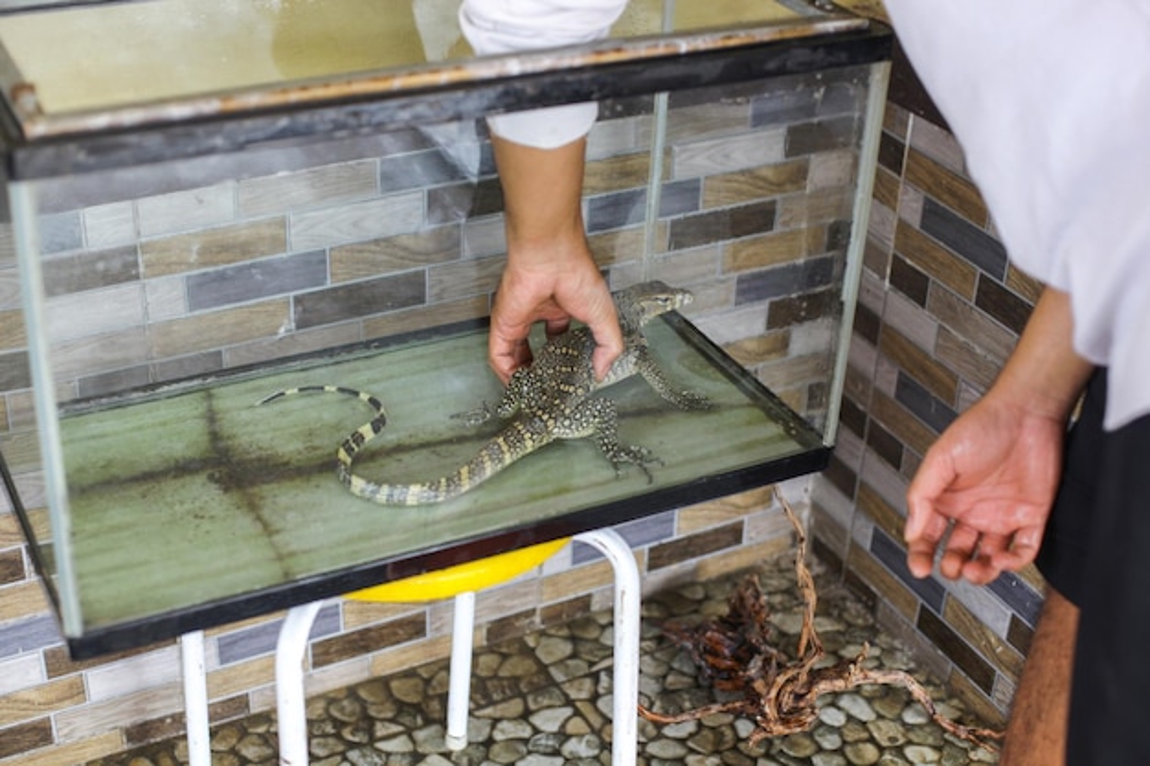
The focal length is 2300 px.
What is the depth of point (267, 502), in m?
2.49
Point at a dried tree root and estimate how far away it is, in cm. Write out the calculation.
Position in the image: (779, 676)
Edges: (665, 629), (1000, 732)
Size in pixels = sqrt((1000 - 665)^2 + (732 - 629)^2) = 350 px
True size: about 52.7 cm
Distance = focal length * true size / size in pixels = 2300 * 52.7 / 350 = 346.3 cm
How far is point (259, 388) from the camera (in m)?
2.61
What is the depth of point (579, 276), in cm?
262.9
